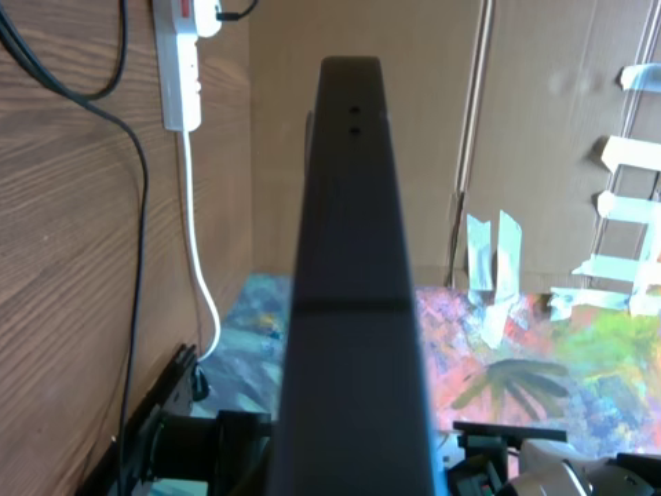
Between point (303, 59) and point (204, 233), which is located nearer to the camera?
point (204, 233)

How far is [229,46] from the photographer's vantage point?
0.733 m

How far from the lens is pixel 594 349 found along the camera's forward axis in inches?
39.52

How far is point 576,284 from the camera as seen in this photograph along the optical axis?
955mm

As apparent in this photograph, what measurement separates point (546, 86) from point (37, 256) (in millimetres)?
853

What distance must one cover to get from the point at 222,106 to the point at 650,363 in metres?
1.082

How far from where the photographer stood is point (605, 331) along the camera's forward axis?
3.240ft

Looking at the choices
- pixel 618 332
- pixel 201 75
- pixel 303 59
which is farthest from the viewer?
pixel 618 332

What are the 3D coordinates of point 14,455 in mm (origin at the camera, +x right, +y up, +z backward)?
(-219, -144, -317)

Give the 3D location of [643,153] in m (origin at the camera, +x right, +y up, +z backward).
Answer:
(0.621, 0.187, -0.853)

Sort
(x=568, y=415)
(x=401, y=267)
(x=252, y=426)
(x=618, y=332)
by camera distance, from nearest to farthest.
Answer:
(x=401, y=267)
(x=252, y=426)
(x=618, y=332)
(x=568, y=415)

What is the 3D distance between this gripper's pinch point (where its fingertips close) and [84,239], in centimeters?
35.5

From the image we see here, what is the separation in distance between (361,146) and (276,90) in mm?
848

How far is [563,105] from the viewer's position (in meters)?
0.835

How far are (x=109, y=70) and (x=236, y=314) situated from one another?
28.03 inches

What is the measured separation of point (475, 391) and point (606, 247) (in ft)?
1.459

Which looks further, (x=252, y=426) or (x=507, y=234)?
(x=507, y=234)

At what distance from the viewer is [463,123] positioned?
0.860m

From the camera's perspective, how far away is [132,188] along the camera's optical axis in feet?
1.487

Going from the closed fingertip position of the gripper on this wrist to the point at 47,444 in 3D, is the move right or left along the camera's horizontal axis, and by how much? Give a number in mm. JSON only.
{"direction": "left", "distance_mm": 221}

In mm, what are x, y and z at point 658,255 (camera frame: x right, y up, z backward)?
(704, -16, -921)

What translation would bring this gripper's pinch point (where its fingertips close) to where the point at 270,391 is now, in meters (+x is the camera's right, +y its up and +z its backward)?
(-0.148, -0.315, -0.997)

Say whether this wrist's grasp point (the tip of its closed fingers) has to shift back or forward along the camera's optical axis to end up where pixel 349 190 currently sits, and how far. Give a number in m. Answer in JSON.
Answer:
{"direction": "back", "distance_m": 0.021}

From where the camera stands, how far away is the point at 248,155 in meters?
0.889

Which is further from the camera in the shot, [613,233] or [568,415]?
[568,415]

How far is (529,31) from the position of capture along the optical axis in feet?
2.612

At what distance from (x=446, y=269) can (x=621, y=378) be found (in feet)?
1.686
